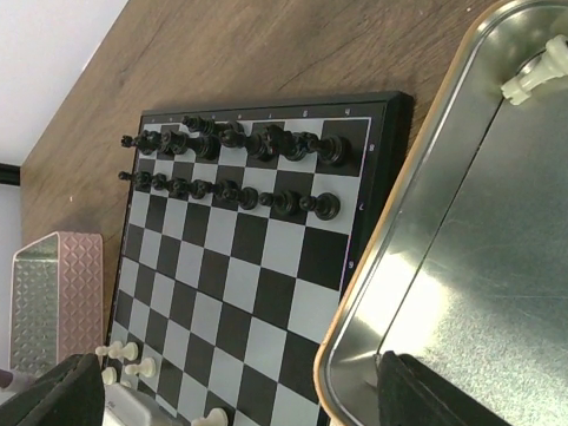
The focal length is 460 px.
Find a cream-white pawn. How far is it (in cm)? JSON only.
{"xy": [217, 423], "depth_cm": 30.6}
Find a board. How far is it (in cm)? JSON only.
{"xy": [228, 293], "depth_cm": 32.2}
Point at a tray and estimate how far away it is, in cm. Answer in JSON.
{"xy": [484, 273], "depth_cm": 20.7}
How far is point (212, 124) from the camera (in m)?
0.31
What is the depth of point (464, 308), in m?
0.21
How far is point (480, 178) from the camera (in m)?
0.21
